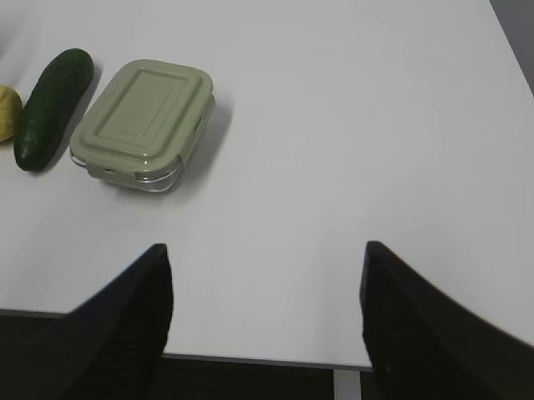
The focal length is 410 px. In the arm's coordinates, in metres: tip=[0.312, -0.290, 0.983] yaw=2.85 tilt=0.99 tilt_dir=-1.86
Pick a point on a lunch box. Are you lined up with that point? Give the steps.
Lunch box: pixel (136, 139)
Where the gripper would land if lowered vertically: (259, 375)
Error right in the image ≈ -0.105 m
Error up in the image ≈ 0.176 m
Image right, in the arm's axes = (cos(yaw), sin(yaw)) = (cos(2.85), sin(2.85)) = (-0.958, 0.287)
Image up, in the arm's axes = (-sin(yaw), cos(yaw)) = (-0.287, -0.958)
Move = error right × image right + error up × image up = -0.105 × (-0.958, 0.287) + 0.176 × (-0.287, -0.958) = (0.050, -0.199) m
Target = tip + move = (0.312, -0.290) + (0.050, -0.199) = (0.362, -0.489) m
Distance to move = √(0.050² + (-0.199)²) = 0.205 m
Lined up (within 0.02 m)? 0.205 ≥ 0.02, so no
